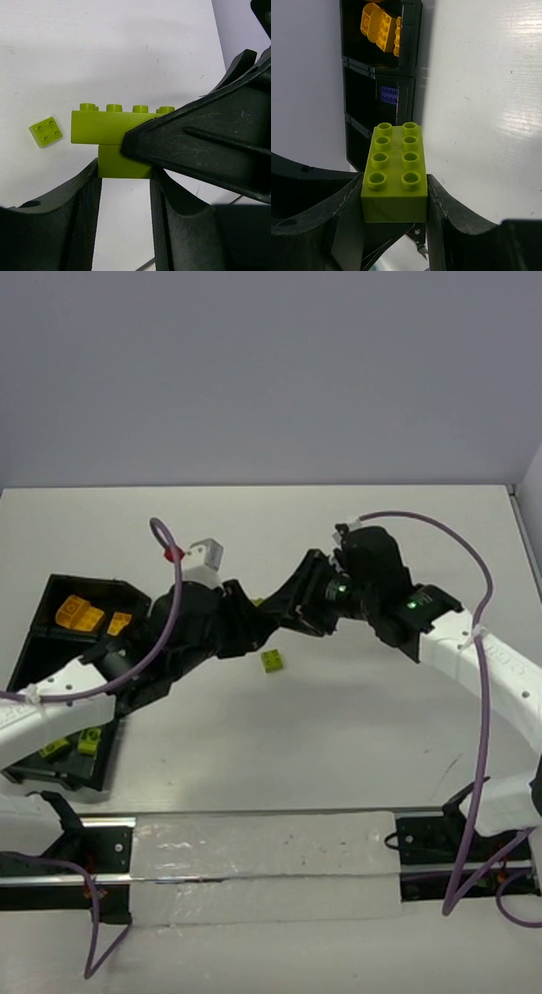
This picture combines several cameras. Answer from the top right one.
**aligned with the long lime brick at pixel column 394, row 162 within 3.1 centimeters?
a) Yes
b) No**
a) Yes

